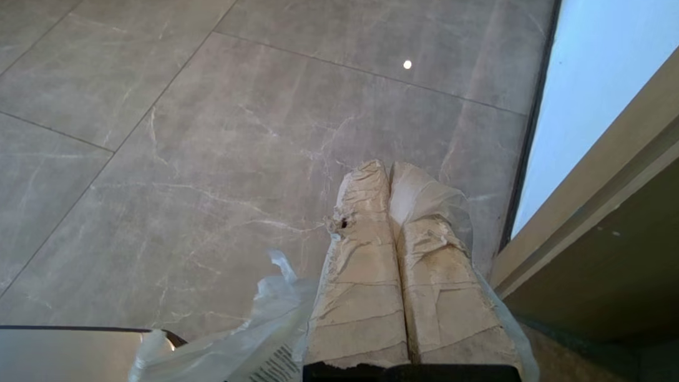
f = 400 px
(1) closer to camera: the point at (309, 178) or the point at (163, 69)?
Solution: point at (309, 178)
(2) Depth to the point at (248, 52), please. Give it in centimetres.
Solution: 104.3
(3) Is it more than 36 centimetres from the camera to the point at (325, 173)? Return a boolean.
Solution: true
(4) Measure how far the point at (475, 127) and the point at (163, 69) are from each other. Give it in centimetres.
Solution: 77.7
